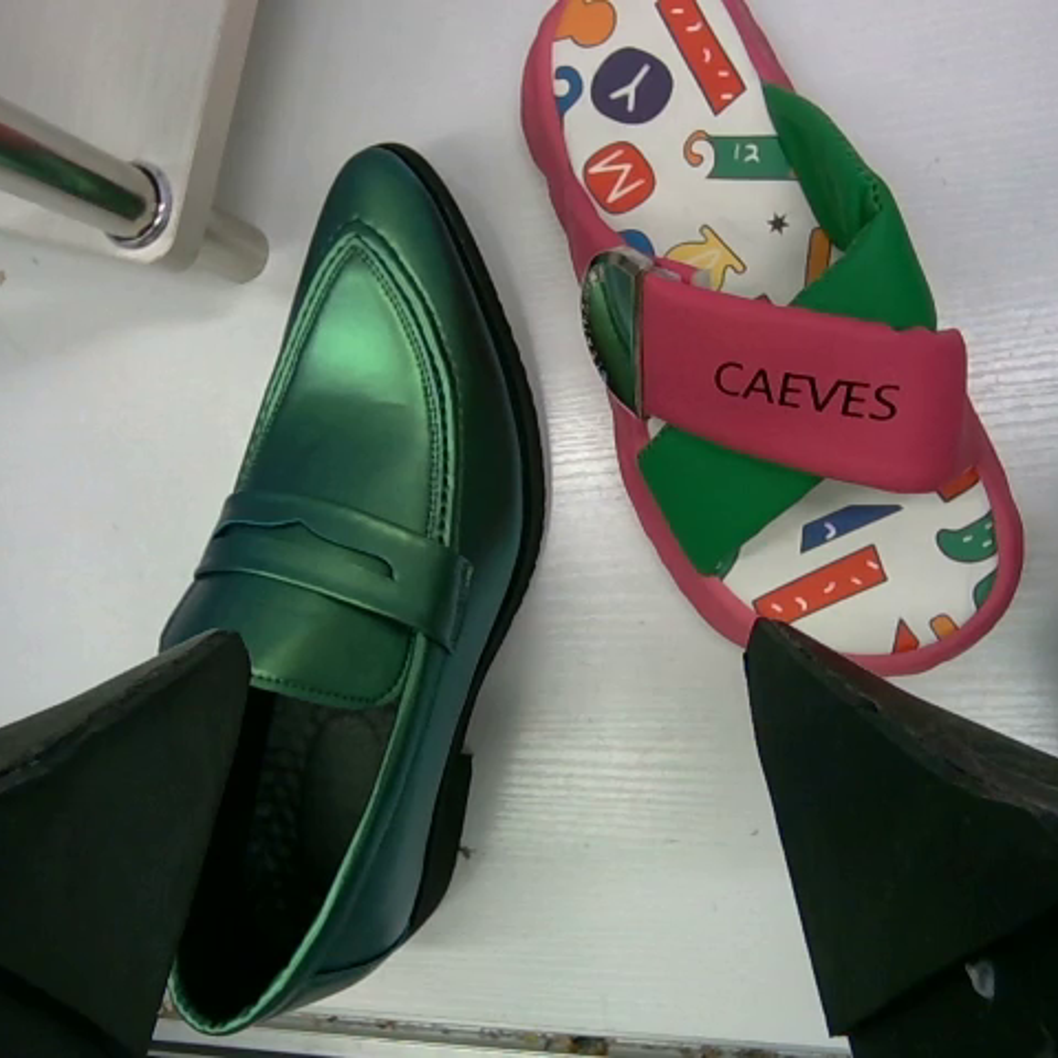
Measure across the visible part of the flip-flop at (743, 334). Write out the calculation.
Actual size ≈ 8.9 cm
Endpoints: (608, 378), (922, 277)
Apparent size = √((922 − 608)² + (378 − 277)²) = 330 px
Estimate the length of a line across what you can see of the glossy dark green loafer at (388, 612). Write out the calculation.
Actual size ≈ 10.7 cm
Endpoints: (201, 562), (499, 642)
Apparent size = √((499 − 201)² + (642 − 562)²) = 309 px
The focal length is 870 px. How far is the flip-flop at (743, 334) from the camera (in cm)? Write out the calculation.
Depth = focal length × actual size / apparent size = 870 × 8.9 / 330 = 23.5 cm
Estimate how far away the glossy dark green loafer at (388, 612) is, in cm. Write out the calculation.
Depth = focal length × actual size / apparent size = 870 × 10.7 / 309 = 30.1 cm
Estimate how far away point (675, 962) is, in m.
0.325
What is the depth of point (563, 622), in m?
0.334
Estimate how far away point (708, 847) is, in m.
0.320
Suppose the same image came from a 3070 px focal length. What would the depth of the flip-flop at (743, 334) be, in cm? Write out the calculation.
Depth = focal length × actual size / apparent size = 3070 × 8.9 / 330 = 82.8 cm
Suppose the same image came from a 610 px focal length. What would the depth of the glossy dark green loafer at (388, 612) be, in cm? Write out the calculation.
Depth = focal length × actual size / apparent size = 610 × 10.7 / 309 = 21.1 cm
